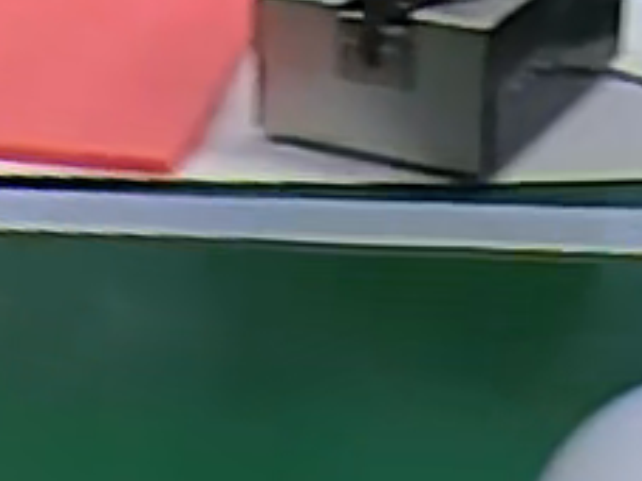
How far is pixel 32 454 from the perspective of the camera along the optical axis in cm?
134.0

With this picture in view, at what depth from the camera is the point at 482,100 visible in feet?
2.680

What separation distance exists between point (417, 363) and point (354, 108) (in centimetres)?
44.3

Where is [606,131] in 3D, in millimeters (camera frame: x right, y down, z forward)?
(142, -54, 879)

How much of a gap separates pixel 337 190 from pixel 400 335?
430mm

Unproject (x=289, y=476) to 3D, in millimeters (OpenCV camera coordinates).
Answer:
(-22, 170, 1293)

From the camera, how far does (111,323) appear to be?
1320 mm

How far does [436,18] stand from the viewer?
807 mm

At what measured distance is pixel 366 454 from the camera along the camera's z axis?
1271 mm

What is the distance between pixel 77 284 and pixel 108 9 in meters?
0.243

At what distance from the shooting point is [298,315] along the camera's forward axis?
128.1 cm

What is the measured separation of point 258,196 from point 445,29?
119 millimetres

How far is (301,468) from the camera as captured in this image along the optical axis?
1289mm

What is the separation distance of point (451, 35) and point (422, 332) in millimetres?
470

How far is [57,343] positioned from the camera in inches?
52.31

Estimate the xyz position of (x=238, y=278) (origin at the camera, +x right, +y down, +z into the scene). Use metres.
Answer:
(-0.059, 0.027, 1.292)

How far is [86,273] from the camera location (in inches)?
51.84

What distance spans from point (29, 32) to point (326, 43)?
0.380 metres
